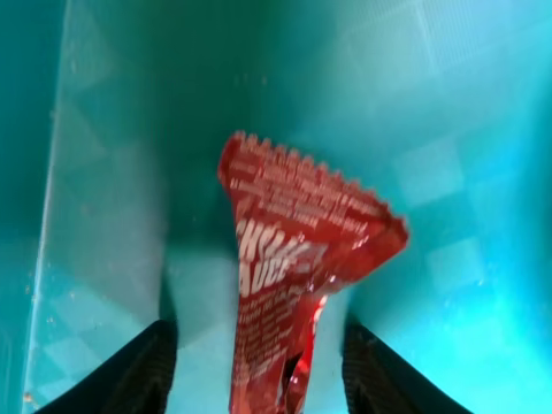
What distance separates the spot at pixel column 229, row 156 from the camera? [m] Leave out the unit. 0.067
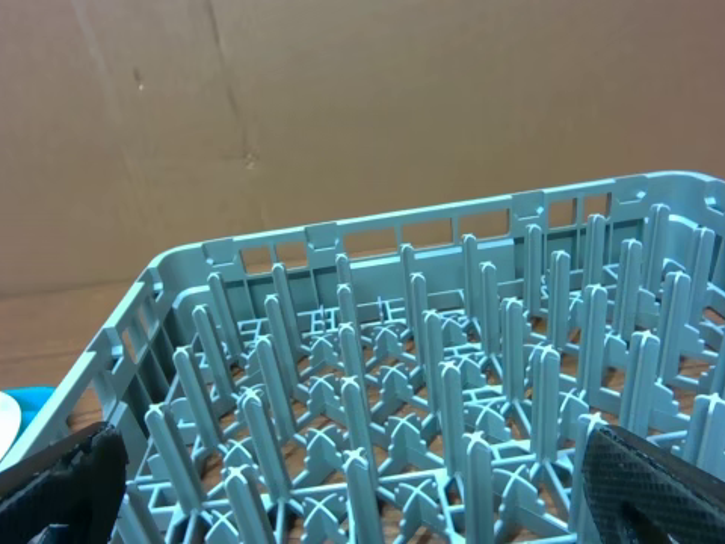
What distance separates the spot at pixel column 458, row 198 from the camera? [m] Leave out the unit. 0.598
